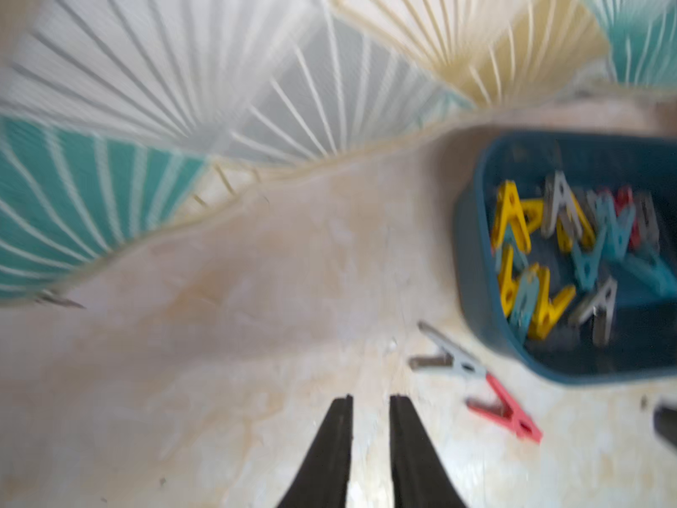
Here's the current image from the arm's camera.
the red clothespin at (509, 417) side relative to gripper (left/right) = right
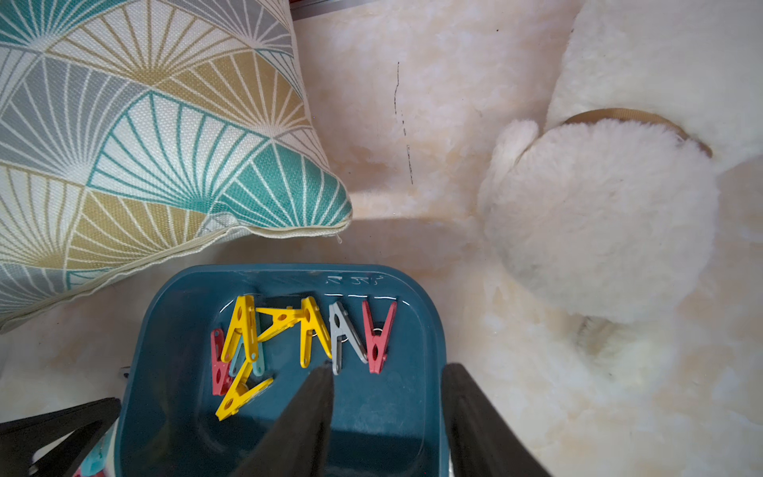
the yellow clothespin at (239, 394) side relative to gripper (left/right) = left
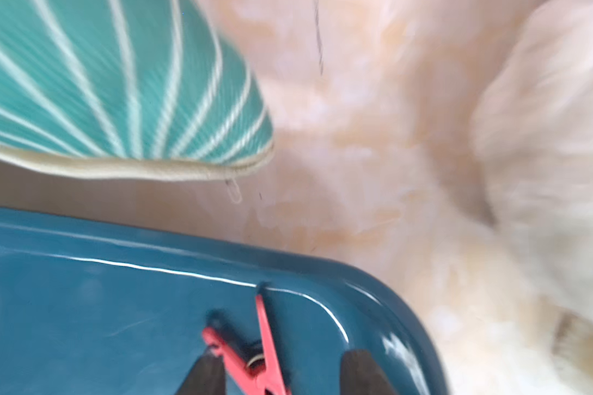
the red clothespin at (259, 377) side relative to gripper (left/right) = left
